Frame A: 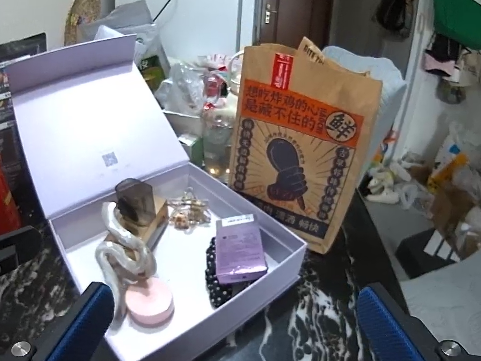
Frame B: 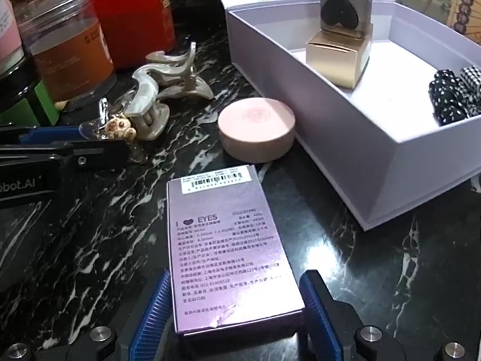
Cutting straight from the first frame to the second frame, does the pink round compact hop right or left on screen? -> right
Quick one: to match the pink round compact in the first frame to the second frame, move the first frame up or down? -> up
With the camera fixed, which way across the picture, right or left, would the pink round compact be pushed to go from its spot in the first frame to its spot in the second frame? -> right
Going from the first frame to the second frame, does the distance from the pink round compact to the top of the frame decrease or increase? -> decrease
